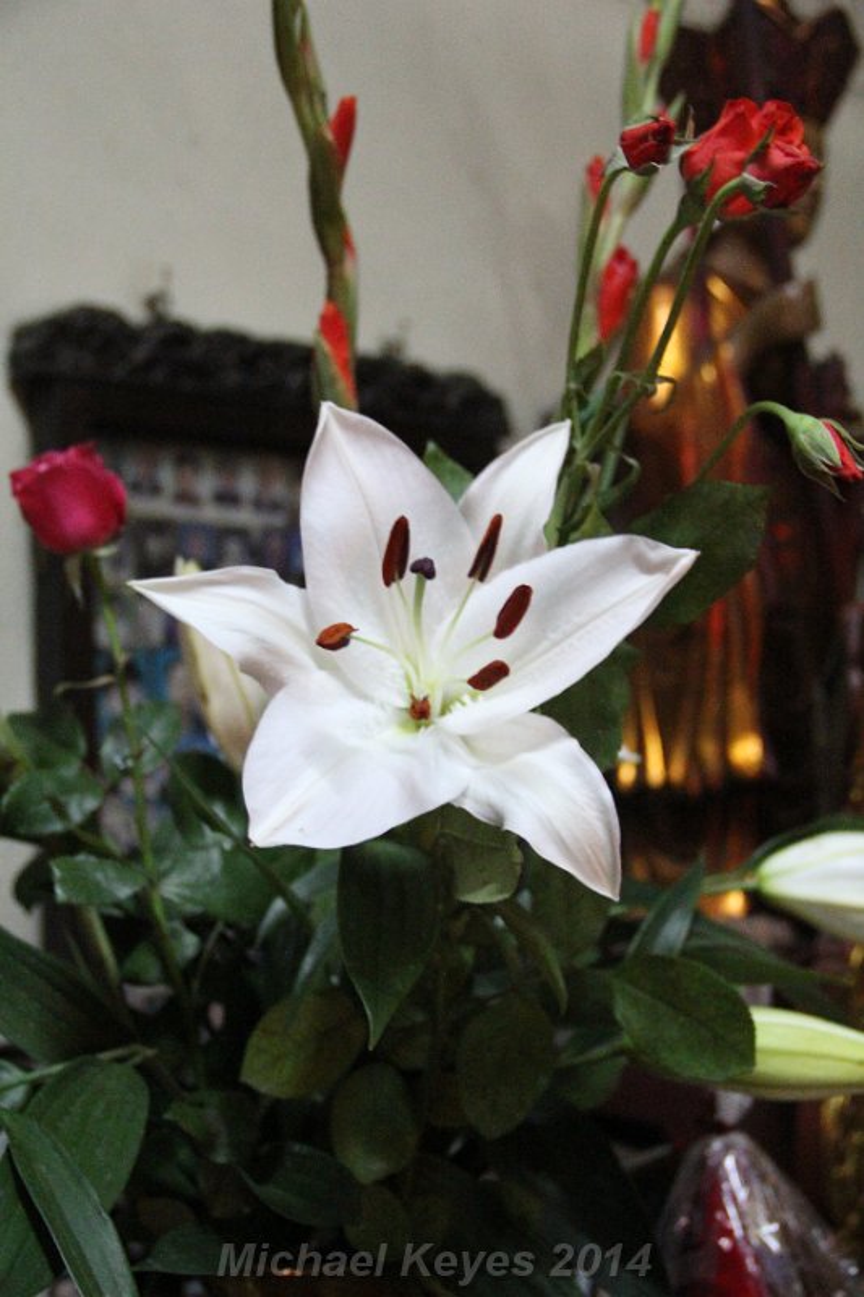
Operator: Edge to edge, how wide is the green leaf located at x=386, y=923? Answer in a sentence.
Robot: From the image, the width of the green leaf located at x=386, y=923 is estimated at 1.2 inches.
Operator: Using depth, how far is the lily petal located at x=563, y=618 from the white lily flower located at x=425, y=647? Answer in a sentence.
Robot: distance from the lily petal located at x=563, y=618 to the white lily flower located at x=425, y=647 is roughly 2.2 inches
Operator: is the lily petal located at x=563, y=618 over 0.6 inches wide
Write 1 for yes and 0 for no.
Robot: 1
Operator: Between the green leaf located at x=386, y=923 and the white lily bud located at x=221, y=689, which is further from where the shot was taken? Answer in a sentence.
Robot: Looking at the white lily bud located at x=221, y=689 and the green leaf located at x=386, y=923, the one further back is the white lily bud.
